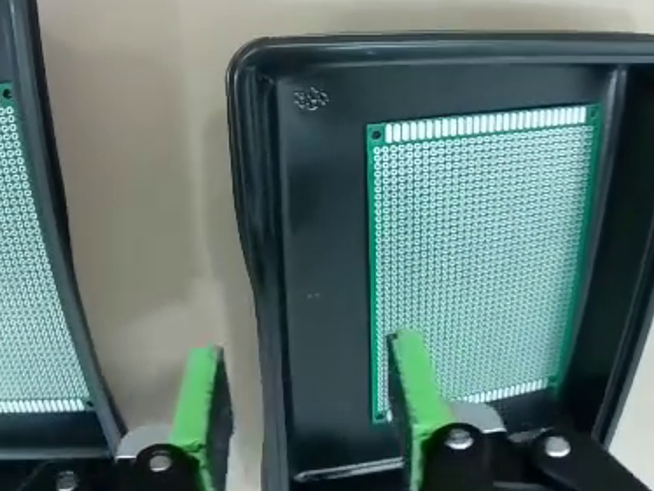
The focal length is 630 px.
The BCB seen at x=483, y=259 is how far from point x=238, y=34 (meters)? 0.111 meters.
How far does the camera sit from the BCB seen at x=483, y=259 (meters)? 0.212 meters.
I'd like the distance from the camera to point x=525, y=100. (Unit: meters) 0.189 meters.
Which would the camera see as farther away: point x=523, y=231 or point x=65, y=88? Point x=523, y=231.
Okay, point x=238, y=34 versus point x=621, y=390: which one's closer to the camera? Point x=238, y=34.
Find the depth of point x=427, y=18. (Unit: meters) 0.169 meters.
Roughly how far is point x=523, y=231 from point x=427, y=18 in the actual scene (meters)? 0.082 meters.
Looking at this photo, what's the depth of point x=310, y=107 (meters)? 0.175 meters.
